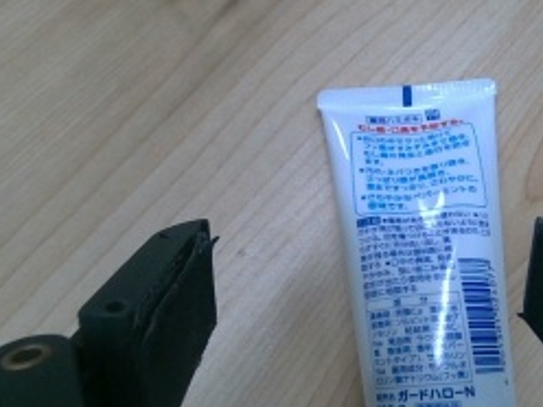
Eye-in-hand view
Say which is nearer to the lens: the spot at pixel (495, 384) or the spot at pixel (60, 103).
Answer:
The spot at pixel (495, 384)
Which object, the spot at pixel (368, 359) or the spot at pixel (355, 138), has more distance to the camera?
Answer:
The spot at pixel (355, 138)
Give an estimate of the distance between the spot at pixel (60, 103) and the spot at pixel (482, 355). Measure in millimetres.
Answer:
170 millimeters
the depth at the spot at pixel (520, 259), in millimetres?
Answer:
152 millimeters
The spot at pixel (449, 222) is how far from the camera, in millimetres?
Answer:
135 millimeters
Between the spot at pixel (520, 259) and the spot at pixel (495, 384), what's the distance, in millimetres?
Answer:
51 millimeters
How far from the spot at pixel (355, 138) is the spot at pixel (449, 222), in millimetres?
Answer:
43 millimeters
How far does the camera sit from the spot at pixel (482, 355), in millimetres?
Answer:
119 millimeters
